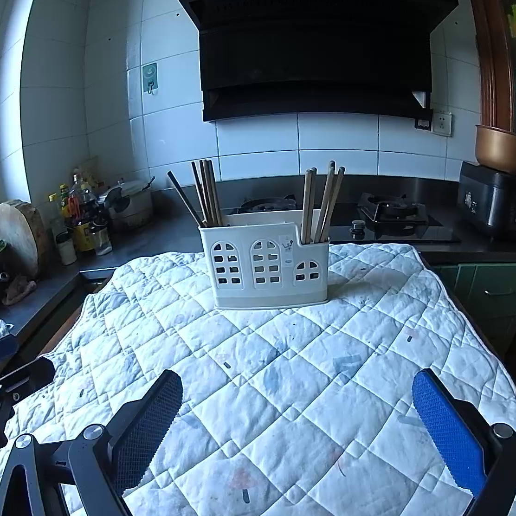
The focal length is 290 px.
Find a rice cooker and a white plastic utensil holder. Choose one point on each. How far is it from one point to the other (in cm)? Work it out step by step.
Rice cooker: at (127, 201), depth ~ 90.0 cm
White plastic utensil holder: at (261, 266), depth ~ 43.0 cm
Difference in the image plane ~ 65.0 cm
Depth difference = 90.0 - 43.0 = 47.0 cm
Straight-line distance = sqrt(difference in the image plane**2 + depth difference**2) = sqrt(65.0**2 + 47.0**2) = 80.2 cm
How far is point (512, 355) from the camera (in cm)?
91.9
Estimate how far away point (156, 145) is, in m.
1.004
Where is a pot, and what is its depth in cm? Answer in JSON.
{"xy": [503, 151], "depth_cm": 65.2}
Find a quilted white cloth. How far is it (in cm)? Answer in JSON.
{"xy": [297, 461], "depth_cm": 24.1}
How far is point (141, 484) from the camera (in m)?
0.205
